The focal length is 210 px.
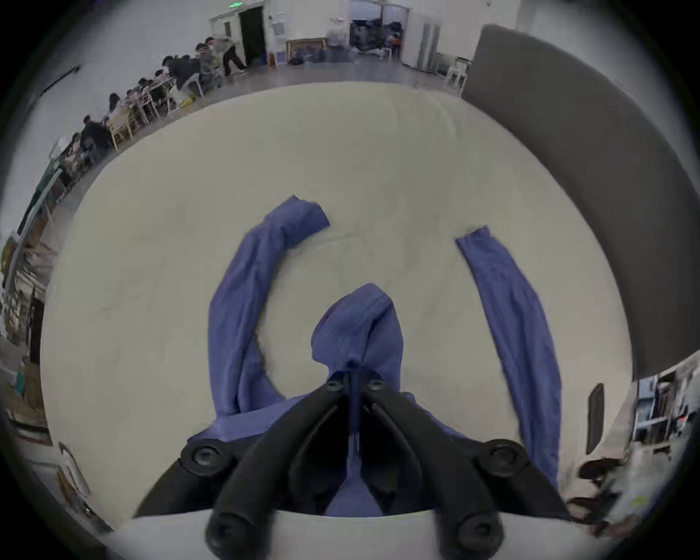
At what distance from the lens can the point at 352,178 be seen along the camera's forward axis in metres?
0.310

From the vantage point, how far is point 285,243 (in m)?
0.248

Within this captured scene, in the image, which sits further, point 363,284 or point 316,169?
point 316,169

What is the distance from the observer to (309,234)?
25.9 cm

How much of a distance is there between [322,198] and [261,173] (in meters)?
0.134

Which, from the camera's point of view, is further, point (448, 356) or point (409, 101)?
point (409, 101)

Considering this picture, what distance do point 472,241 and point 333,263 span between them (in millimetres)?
210

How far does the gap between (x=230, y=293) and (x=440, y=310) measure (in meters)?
0.250

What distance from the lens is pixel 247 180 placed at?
0.998 feet

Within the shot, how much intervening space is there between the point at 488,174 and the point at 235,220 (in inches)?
20.36

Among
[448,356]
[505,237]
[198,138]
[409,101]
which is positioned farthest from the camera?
[409,101]

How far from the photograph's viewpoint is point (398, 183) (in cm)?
31.3

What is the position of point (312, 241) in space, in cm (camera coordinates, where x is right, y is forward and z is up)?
(-4.7, 25.7, 5.0)

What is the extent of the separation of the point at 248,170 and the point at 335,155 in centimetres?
16.3

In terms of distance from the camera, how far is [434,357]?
210mm

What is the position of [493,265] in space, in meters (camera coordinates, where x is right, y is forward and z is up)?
(0.211, 0.260, 0.022)

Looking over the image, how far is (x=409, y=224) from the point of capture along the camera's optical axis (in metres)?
0.278

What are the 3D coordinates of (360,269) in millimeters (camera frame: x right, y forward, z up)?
(12, 245, 13)

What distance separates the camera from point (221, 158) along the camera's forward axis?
1.107 ft

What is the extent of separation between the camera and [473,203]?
312mm

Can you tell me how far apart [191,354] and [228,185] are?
0.280 metres

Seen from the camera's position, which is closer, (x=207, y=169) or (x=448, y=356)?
(x=448, y=356)

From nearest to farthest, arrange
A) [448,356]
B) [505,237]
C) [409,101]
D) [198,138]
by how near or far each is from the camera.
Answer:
[448,356], [505,237], [198,138], [409,101]
